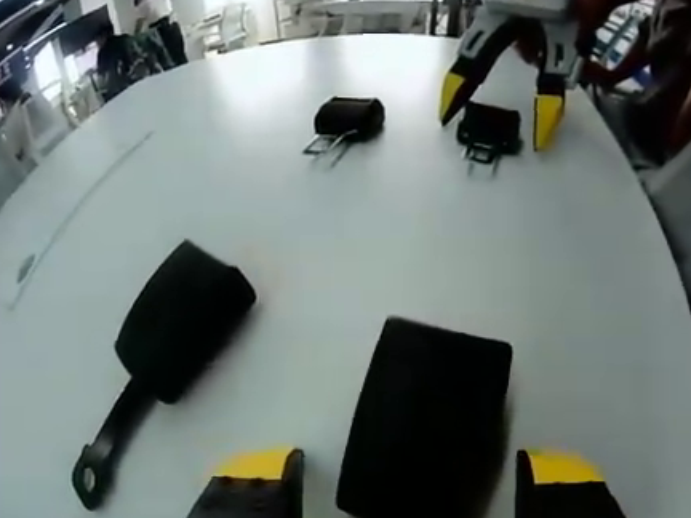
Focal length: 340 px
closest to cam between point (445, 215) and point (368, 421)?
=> point (368, 421)
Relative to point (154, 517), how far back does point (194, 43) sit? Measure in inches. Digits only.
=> 114.7
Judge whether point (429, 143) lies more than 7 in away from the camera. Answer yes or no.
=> Yes.
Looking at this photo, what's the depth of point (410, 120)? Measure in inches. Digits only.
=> 11.2
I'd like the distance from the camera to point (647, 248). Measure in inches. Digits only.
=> 6.3
